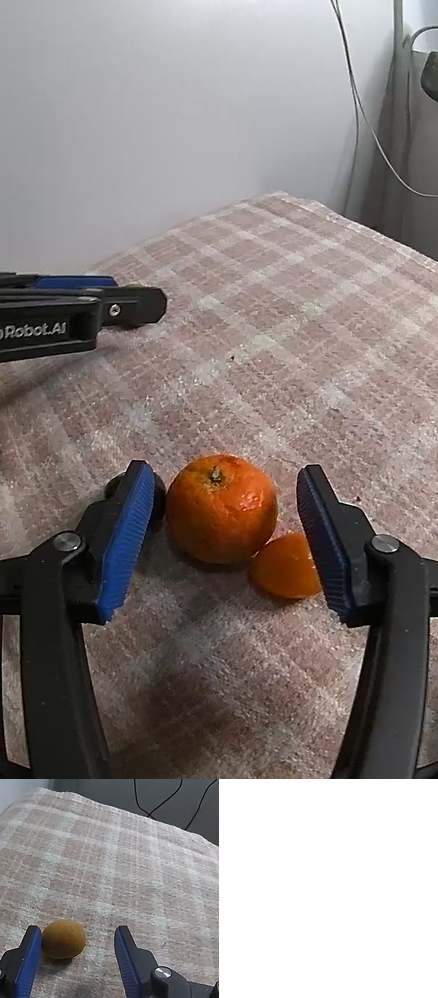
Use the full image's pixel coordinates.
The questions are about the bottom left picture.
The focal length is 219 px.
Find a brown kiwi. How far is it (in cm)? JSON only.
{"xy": [64, 939], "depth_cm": 11.7}
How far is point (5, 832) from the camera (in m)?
0.202
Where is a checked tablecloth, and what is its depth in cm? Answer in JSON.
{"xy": [153, 870], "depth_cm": 20.6}
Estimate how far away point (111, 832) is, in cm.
23.6
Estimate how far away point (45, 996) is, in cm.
10.8
